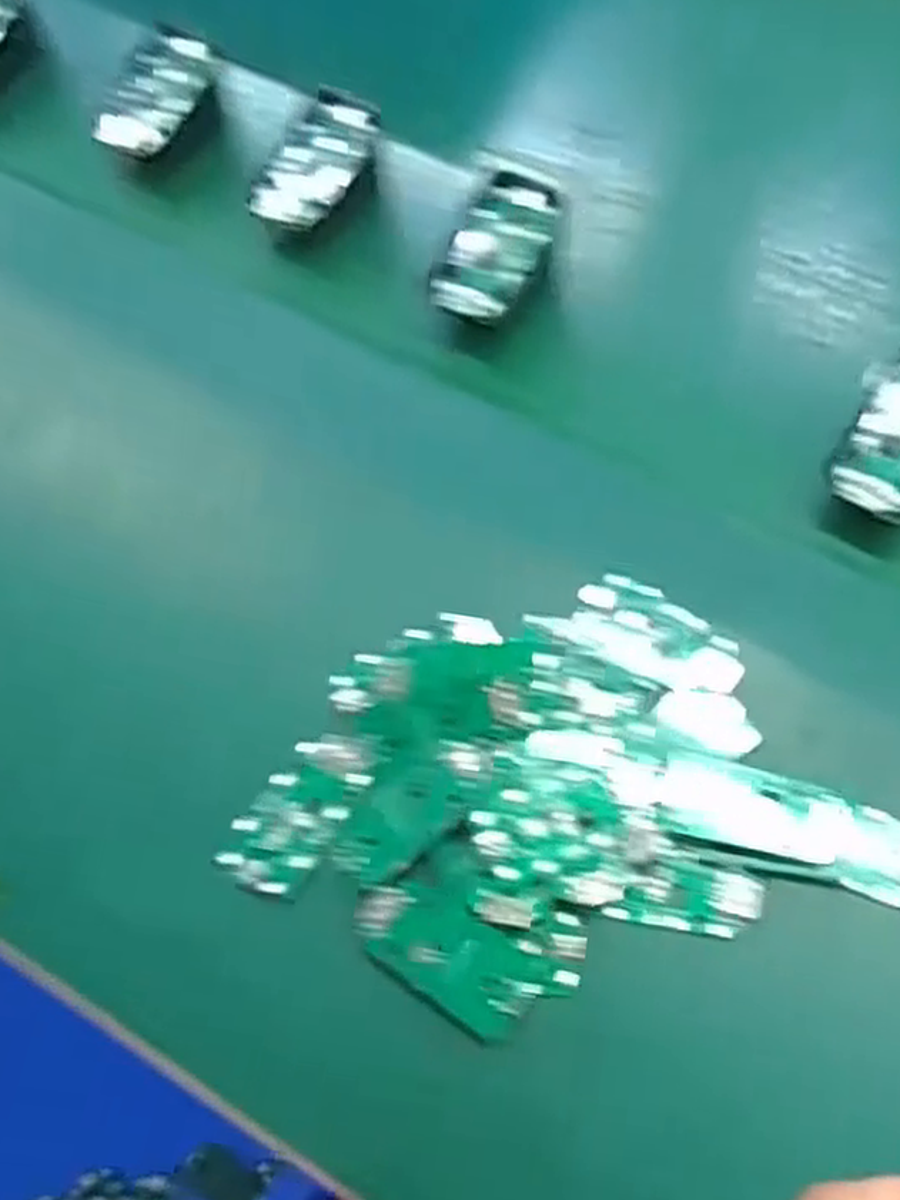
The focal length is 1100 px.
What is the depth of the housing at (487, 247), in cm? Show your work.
Edge pixels: (542, 174), (459, 326)
Real size ≈ 7.9 cm
Size in the image = √((542 - 459)² + (326 - 174)²) = 173 px
Distance = focal length · real size / size in the image = 1100 · 7.9 / 173 = 50.2 cm
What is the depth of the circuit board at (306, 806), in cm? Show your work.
Edge pixels: (366, 738), (241, 888)
Real size ≈ 7.4 cm
Size in the image = √((366 - 241)² + (888 - 738)²) = 195 px
Distance = focal length · real size / size in the image = 1100 · 7.4 / 195 = 41.7 cm
